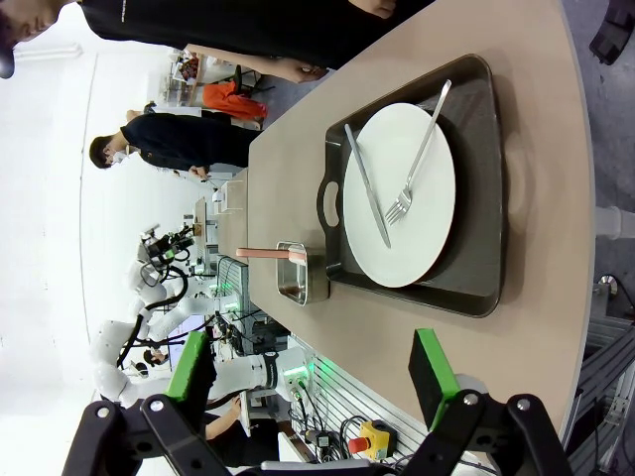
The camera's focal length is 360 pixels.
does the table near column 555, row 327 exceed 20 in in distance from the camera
no
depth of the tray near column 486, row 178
36.9 cm
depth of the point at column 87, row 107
371.7 cm
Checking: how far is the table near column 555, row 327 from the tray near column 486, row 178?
17.8 cm
